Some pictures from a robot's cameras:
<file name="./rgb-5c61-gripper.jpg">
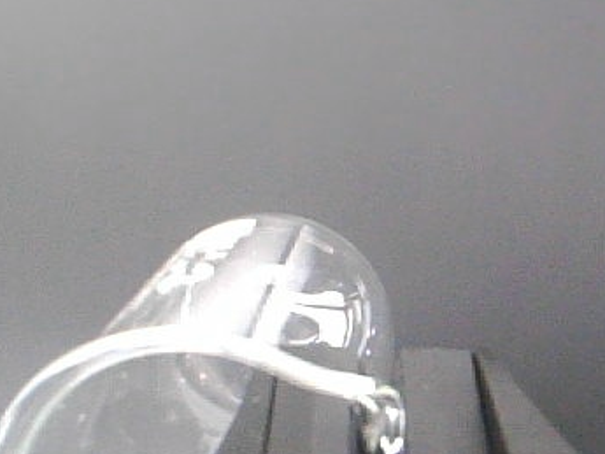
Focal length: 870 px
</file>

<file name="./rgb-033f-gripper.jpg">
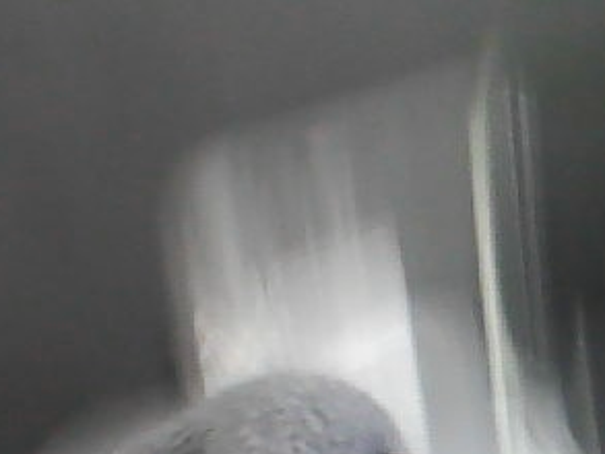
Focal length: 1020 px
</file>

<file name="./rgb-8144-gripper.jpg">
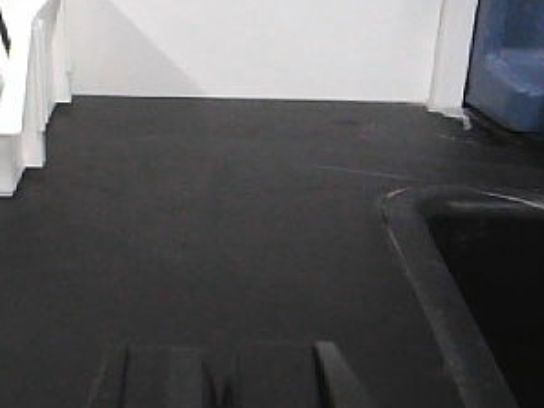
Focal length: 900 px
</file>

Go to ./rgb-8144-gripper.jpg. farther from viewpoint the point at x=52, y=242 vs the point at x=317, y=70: point at x=317, y=70
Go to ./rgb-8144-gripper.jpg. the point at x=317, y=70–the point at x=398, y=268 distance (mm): 301
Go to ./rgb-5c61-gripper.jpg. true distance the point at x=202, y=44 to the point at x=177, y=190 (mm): 95
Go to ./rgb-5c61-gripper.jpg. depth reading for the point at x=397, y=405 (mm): 100
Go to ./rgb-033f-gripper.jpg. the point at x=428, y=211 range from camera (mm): 578
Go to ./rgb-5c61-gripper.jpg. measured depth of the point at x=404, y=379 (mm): 105
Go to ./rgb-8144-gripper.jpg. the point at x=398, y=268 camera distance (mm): 533
